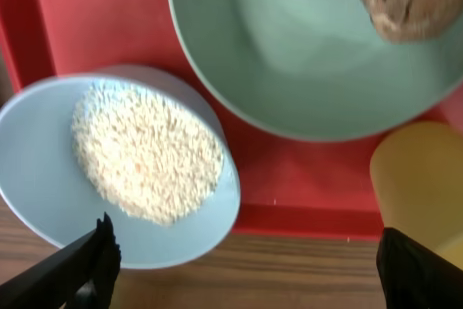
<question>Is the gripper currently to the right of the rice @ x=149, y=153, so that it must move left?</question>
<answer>Yep</answer>
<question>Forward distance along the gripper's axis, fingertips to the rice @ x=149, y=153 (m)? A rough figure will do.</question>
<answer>0.09 m</answer>
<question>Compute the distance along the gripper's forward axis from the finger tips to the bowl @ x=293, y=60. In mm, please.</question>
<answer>95 mm</answer>
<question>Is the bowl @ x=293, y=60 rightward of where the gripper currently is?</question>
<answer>Yep</answer>
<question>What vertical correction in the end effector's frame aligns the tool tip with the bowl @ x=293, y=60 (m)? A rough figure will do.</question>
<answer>Up: 0.03 m</answer>
